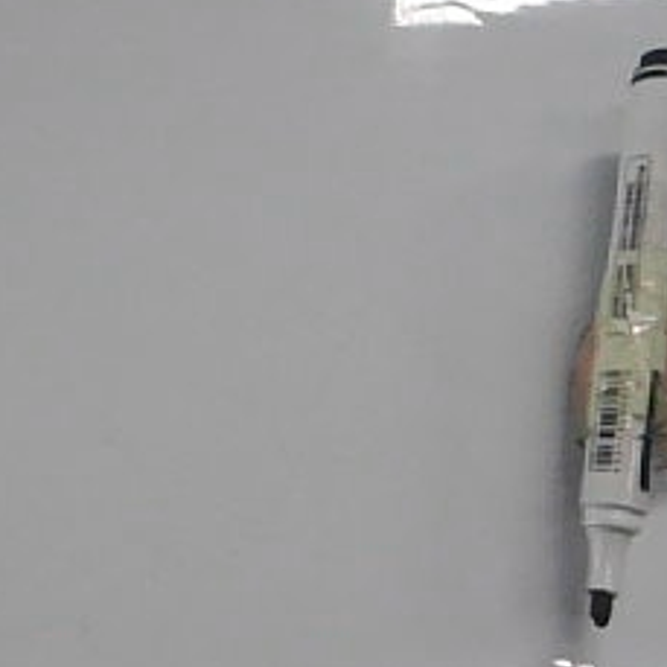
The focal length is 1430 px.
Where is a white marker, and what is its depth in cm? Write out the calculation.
Position in the image: (645, 228)
Endpoints: (601, 625), (660, 51)
Size in the image = sqrt((660 - 601)^2 + (625 - 51)^2) = 577 px
Physical size ≈ 13.7 cm
Distance from the camera = focal length * physical size / size in the image = 1430 * 13.7 / 577 = 34.0 cm
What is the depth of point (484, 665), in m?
0.332
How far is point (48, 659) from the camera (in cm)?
33.9
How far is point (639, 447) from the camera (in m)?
0.321
